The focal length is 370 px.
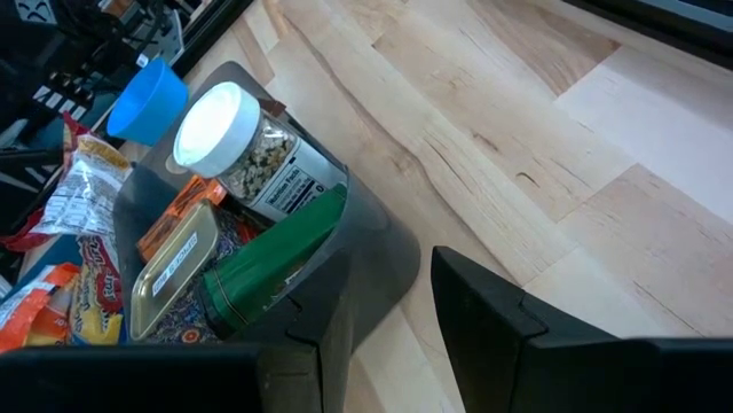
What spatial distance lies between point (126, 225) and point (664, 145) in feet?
1.021

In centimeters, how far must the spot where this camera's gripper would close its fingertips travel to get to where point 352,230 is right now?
4.3

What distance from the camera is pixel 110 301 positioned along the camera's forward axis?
0.923 ft

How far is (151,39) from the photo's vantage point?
57.8 cm

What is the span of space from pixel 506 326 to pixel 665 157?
14.8cm

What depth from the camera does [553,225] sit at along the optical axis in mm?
173

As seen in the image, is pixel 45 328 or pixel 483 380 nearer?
pixel 483 380

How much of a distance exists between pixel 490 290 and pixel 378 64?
25.8 cm

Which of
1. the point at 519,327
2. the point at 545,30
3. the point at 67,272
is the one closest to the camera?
the point at 519,327

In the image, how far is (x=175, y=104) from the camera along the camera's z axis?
474 mm

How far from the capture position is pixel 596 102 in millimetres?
185

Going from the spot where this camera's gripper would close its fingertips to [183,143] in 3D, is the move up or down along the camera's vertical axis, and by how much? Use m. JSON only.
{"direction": "up", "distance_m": 0.047}

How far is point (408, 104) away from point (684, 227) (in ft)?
0.556

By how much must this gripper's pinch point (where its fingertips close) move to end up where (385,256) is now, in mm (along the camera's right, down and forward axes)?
(-1, 5, 63)

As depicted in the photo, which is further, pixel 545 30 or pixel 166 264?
pixel 545 30

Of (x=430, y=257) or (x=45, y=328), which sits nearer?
(x=430, y=257)

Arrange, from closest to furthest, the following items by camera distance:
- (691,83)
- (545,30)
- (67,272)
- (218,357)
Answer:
1. (218,357)
2. (691,83)
3. (545,30)
4. (67,272)

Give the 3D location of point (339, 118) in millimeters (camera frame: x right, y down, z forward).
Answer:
(-20, -70, 298)

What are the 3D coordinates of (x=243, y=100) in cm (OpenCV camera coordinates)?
(-5.3, -4.6, 16.3)

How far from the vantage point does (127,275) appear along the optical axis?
0.712 feet

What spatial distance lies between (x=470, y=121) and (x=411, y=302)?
113 millimetres

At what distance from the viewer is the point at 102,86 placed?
51.8 cm

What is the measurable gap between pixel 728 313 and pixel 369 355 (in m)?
0.148

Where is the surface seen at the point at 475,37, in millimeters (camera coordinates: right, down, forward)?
(75, -114, 250)

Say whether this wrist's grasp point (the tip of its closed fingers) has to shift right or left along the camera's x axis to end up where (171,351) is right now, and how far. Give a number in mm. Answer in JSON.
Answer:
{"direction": "left", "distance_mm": 29}

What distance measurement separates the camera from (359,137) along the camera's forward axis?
0.276 m

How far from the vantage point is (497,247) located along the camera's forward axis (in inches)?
7.23
